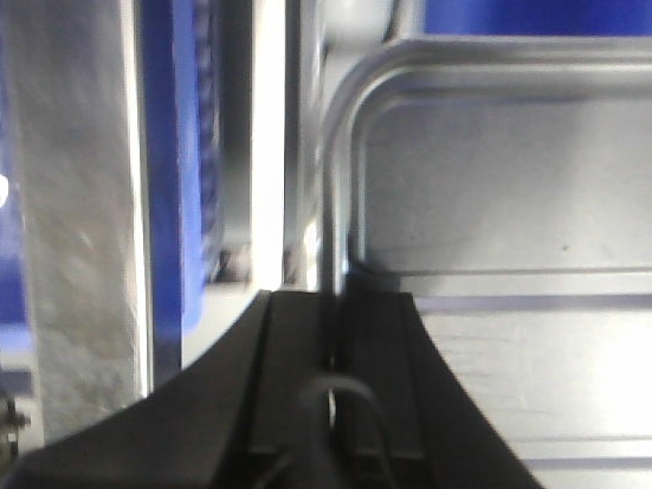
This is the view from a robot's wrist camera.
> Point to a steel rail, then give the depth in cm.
column 76, row 187, 17 centimetres
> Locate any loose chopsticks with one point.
The camera can't see the loose chopsticks from here.
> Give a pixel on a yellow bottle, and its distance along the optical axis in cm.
I don't see a yellow bottle.
